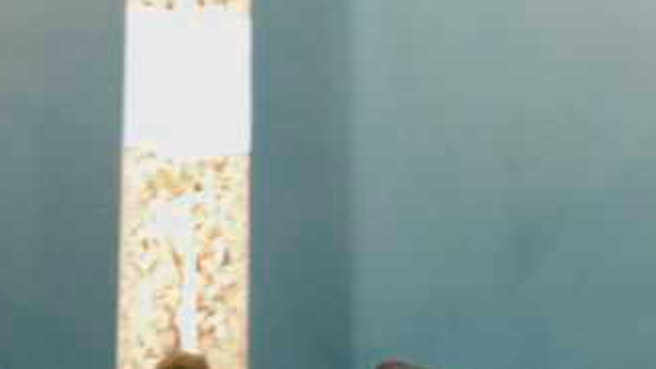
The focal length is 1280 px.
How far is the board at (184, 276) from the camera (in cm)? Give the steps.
True span: about 1.6 cm
Edge pixels: (119, 275), (247, 277)
Span in the image = sqrt((247 - 119)^2 + (277 - 275)^2) = 128 px
Distance from the camera = focal length * true span / span in the image = 1280 * 1.6 / 128 = 16.0 cm
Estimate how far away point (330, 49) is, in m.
0.22
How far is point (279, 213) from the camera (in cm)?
21.1
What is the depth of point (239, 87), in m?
0.16
